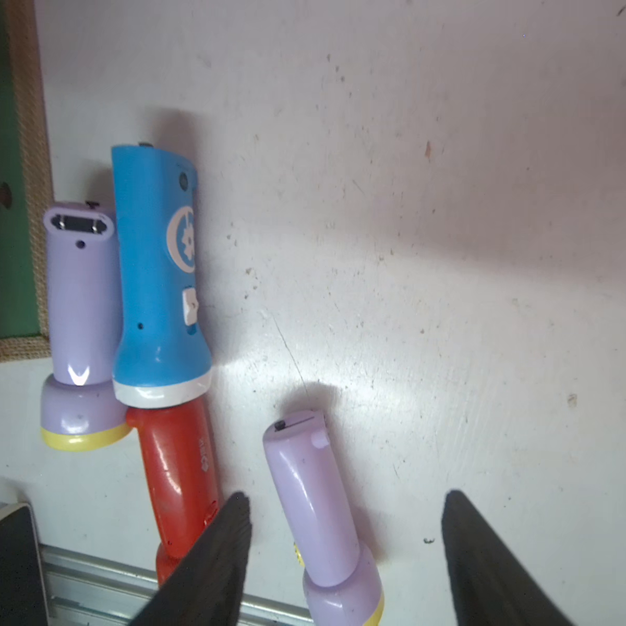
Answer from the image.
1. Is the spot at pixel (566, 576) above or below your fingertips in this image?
below
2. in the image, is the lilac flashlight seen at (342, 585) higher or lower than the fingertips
lower
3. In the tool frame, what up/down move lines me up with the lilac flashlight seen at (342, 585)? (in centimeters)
down: 12.8
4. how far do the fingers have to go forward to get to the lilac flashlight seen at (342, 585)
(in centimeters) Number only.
5.0
